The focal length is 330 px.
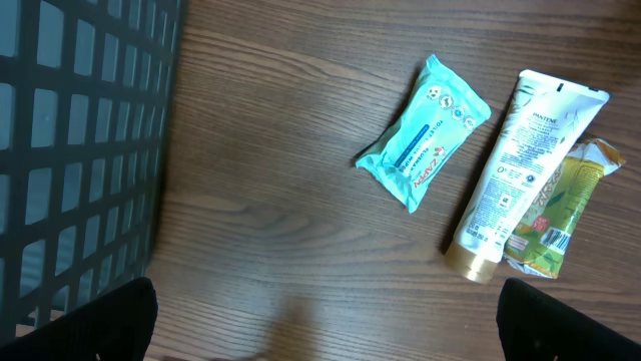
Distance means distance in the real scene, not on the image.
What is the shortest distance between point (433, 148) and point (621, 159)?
167 mm

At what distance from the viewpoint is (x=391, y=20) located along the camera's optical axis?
1.052 ft

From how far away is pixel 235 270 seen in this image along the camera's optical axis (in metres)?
0.360

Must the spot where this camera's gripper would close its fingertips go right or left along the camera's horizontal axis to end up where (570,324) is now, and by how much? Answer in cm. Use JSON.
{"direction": "right", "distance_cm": 5.2}

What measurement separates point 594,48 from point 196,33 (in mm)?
400

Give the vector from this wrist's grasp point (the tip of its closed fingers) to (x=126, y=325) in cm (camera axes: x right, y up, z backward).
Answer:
(-4.9, -0.3, 1.4)

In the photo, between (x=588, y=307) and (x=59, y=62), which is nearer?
(x=59, y=62)

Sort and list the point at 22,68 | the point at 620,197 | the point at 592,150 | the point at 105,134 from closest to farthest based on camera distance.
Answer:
the point at 22,68 < the point at 105,134 < the point at 592,150 < the point at 620,197

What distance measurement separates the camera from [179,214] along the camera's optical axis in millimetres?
351

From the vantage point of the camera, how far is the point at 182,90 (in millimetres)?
330

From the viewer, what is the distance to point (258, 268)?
1.181 feet

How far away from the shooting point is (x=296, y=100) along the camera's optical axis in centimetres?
33.2

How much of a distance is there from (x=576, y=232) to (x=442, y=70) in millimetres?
236

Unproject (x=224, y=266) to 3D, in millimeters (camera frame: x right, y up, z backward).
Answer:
(-108, -94, -360)

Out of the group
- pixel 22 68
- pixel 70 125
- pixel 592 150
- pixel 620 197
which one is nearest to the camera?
pixel 22 68

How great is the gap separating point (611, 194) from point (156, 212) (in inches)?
18.91

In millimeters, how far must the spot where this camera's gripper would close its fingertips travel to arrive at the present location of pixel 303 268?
273

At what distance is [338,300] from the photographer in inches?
14.41

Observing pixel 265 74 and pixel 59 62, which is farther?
pixel 265 74

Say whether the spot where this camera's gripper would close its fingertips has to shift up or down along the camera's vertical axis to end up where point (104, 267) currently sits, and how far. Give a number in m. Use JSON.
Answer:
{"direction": "down", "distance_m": 0.027}

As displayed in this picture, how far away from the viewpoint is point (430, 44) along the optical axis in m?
0.324

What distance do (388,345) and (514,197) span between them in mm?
216

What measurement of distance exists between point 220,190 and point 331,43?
0.619ft

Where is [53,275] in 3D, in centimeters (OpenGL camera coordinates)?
(-14.5, -5.0, -17.4)

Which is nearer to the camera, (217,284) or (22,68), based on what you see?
(22,68)

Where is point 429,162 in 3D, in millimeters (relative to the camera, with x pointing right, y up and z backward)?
(101, 18, -308)

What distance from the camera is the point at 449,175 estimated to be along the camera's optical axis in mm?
344
